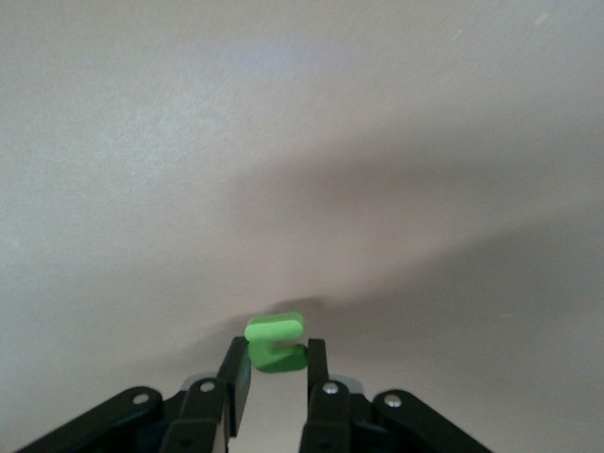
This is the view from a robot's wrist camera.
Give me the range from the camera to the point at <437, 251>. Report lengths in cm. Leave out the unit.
17.1
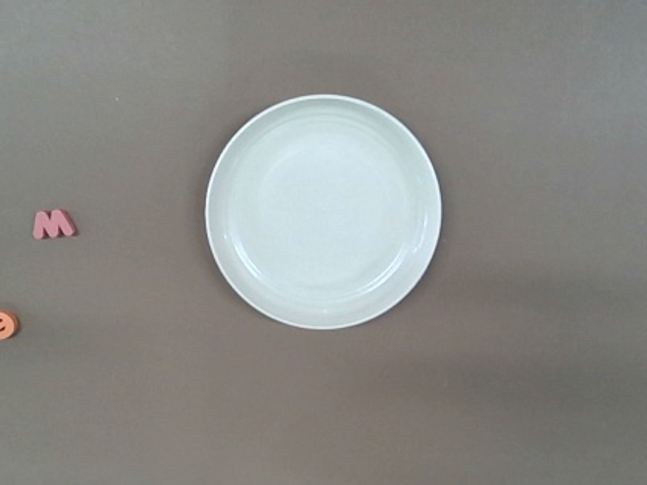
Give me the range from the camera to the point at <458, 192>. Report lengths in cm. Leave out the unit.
52.5
